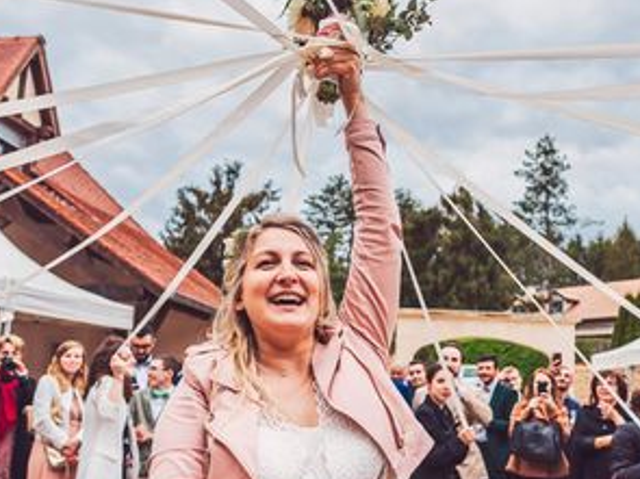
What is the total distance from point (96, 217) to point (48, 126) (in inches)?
87.7

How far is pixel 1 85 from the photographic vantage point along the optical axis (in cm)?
1349

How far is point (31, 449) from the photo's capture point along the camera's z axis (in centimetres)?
613

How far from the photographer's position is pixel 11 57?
1465cm

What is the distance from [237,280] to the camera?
1.76 m

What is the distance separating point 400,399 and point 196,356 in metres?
0.48

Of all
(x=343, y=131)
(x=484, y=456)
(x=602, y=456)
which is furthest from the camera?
(x=484, y=456)

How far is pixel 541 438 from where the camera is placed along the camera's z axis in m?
5.87

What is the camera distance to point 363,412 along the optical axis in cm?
151

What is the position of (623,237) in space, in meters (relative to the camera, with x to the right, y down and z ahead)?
(26.08, -0.12, 58.75)

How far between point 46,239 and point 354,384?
44.5ft

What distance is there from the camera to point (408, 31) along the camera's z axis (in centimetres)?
291

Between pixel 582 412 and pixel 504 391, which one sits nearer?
pixel 582 412

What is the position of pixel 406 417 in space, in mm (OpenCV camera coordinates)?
(209, 425, 1624)

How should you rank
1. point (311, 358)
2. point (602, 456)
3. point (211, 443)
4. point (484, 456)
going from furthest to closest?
point (484, 456)
point (602, 456)
point (311, 358)
point (211, 443)

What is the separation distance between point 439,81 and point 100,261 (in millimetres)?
13373

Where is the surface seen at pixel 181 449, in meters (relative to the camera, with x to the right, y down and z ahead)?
(-0.28, 0.42, 1.38)

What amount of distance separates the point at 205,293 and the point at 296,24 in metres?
17.7

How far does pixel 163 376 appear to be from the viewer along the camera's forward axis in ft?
24.0

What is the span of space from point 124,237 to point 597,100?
1596 centimetres

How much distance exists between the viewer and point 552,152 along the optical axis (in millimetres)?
49090

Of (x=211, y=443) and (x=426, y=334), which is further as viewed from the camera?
(x=426, y=334)

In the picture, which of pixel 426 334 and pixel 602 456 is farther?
pixel 426 334
